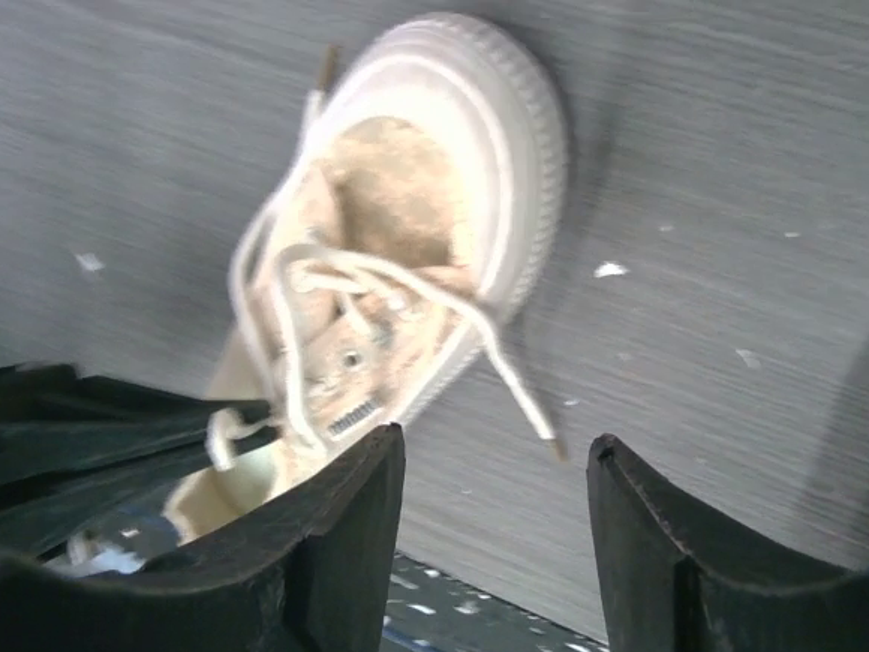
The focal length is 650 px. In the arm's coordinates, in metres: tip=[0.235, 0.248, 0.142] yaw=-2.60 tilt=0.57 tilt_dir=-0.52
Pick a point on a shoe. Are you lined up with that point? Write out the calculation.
Shoe: at (400, 233)
Going straight down, the gripper lands at: (592, 297)
Error right in the image ≈ -0.069 m
Error up in the image ≈ 0.029 m
Image right, in the arm's axes = (cos(yaw), sin(yaw)) = (cos(-2.60), sin(-2.60)) = (-0.857, -0.516)
Image up, in the arm's axes = (-sin(yaw), cos(yaw)) = (0.516, -0.857)
Move = error right × image right + error up × image up = -0.069 × (-0.857, -0.516) + 0.029 × (0.516, -0.857) = (0.074, 0.011) m
New position = tip + move = (0.235, 0.248) + (0.074, 0.011) = (0.309, 0.259) m
Distance to move = √(0.074² + 0.011²) = 0.075 m
Lined up (within 0.02 m)? 0.075 ≥ 0.02, so no
